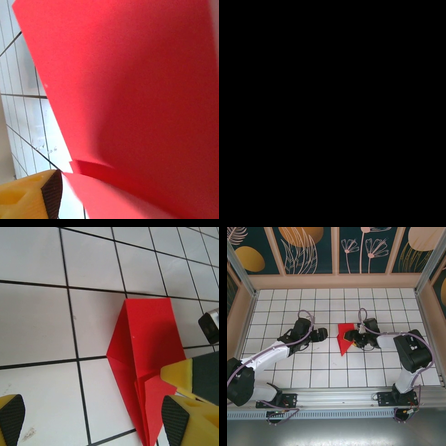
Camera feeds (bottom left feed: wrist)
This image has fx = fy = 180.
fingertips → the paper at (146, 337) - 6.3 inches
